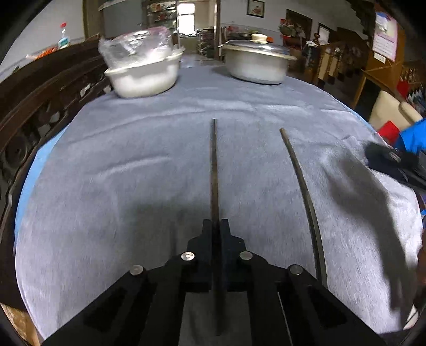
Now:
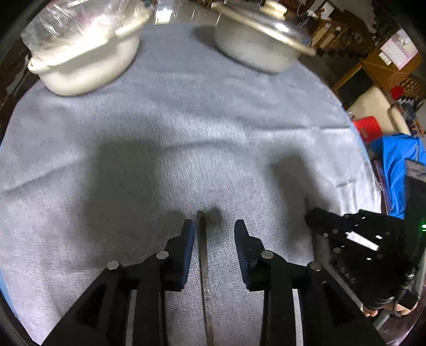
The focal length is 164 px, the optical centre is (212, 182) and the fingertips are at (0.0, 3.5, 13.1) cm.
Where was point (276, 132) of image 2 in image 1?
[275, 106]
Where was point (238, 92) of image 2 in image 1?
[246, 92]
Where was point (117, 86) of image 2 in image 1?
[166, 94]
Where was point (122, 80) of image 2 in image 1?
[169, 91]
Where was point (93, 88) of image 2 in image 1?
[151, 92]
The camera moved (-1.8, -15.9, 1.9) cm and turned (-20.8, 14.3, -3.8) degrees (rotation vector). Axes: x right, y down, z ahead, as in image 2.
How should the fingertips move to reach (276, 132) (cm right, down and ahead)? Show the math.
Match in image 1: (275, 106)
Lens distortion: too large to triangulate
Depth by eye ≈ 20.9 cm
Right of the camera ≈ 8.9 cm
Down from the camera ≈ -7.1 cm
From the fingertips = (right, down, depth) − fingertips = (8.9, -7.1, 20.9) − (0.0, 3.5, 13.1) = (8.9, -10.6, 7.8) cm
Would closing now pinch that exact spot? no
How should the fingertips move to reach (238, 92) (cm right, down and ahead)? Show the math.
Match in image 1: (246, 92)
Lens distortion: too large to triangulate
Depth by eye ≈ 21.5 cm
Right of the camera ≈ 3.9 cm
Down from the camera ≈ -13.5 cm
From the fingertips = (right, down, depth) − fingertips = (3.9, -13.5, 21.5) − (0.0, 3.5, 13.1) = (3.9, -17.0, 8.4) cm
Would closing now pinch that exact spot? no
